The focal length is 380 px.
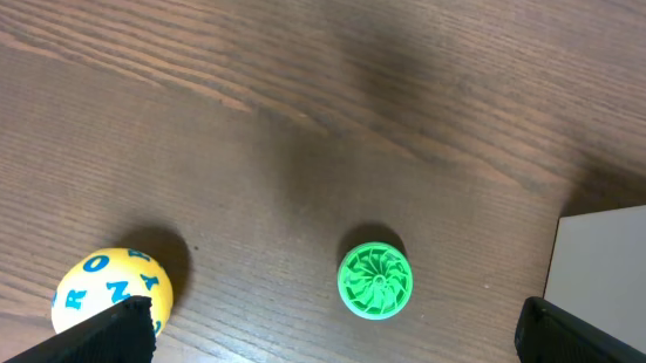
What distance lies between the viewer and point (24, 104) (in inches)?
11.67

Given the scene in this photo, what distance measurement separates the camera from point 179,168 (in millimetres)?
293

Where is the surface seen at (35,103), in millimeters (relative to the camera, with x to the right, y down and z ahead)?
(-223, -61, 297)

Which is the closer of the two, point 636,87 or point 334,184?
point 334,184

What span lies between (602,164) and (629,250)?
111 millimetres

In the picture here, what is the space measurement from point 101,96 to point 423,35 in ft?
0.880

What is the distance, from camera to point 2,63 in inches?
11.90

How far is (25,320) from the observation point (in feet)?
0.877

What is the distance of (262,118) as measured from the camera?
11.94 inches

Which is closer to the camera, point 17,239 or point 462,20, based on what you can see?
point 17,239

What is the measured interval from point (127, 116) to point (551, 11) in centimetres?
37.4

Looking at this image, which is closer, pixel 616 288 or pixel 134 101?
pixel 616 288

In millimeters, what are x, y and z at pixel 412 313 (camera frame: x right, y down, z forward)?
(66, 98, 281)

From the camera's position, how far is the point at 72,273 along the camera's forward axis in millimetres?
222

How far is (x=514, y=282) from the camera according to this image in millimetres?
288

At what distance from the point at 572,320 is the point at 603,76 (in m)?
0.334

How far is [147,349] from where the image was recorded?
9.4 cm

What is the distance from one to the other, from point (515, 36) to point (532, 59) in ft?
0.081

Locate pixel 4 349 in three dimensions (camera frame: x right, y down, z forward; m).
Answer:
(-0.220, 0.116, 0.263)

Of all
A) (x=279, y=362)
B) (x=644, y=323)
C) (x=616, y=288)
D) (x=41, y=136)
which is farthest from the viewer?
(x=41, y=136)

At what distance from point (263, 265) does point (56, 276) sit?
14.7 centimetres

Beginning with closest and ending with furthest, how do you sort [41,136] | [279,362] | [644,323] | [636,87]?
[644,323], [279,362], [41,136], [636,87]

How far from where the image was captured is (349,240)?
0.946ft
